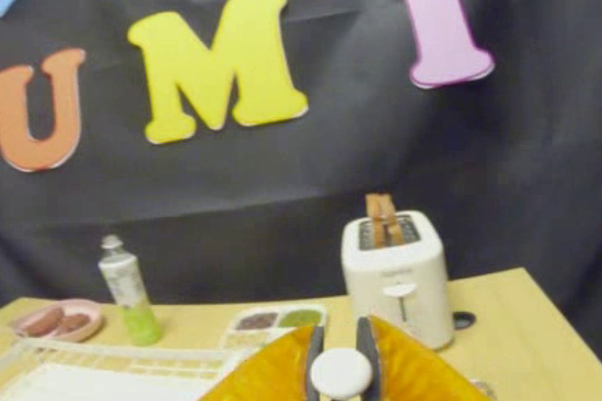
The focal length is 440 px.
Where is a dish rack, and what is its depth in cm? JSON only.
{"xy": [61, 392], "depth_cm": 41.7}
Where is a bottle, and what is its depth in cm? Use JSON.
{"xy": [121, 272], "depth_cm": 59.9}
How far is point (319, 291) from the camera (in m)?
0.866
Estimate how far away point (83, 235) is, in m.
0.875
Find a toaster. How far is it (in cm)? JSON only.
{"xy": [396, 275], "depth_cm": 50.2}
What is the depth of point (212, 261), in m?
0.871
